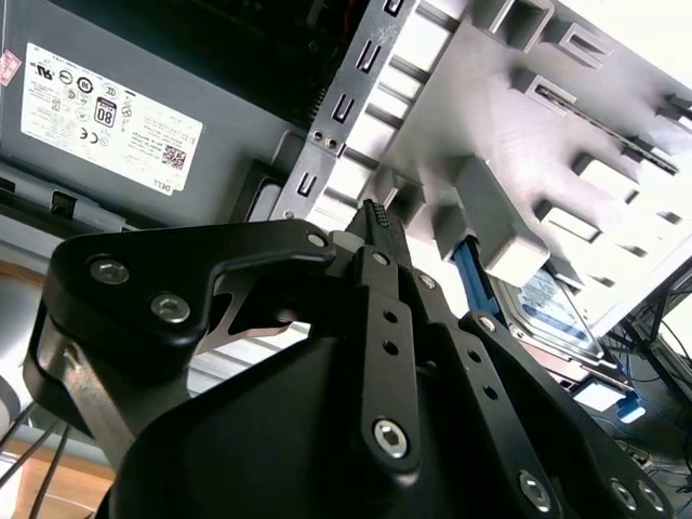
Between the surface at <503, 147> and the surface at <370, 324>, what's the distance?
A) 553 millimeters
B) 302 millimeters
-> B)
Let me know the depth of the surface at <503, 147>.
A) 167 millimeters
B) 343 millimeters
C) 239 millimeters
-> B)
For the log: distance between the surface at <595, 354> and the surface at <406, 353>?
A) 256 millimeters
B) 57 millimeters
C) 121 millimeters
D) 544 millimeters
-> A)
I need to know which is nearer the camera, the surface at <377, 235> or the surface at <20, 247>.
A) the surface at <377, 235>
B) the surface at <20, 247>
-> A)
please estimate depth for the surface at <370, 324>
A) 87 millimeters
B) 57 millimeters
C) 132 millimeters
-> A)
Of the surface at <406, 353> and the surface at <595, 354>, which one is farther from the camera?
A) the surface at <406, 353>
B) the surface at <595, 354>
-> B)
